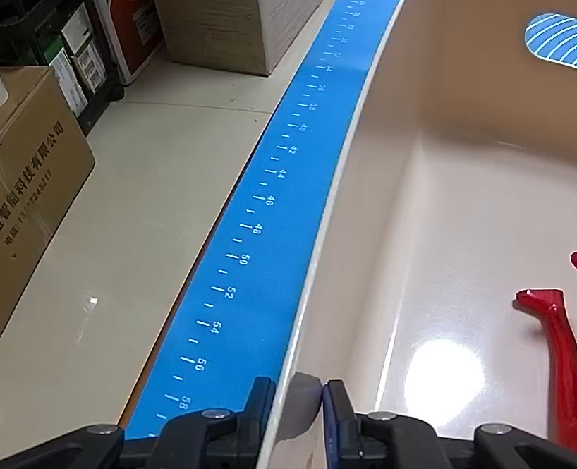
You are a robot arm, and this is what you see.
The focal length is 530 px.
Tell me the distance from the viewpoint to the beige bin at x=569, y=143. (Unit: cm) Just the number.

27.7

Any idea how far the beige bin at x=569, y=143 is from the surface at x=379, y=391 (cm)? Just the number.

18.7

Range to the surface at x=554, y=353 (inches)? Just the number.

8.6

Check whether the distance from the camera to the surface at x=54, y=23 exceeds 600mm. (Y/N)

Y.

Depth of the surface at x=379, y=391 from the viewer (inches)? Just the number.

8.4

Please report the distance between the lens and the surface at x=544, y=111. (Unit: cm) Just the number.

27.2

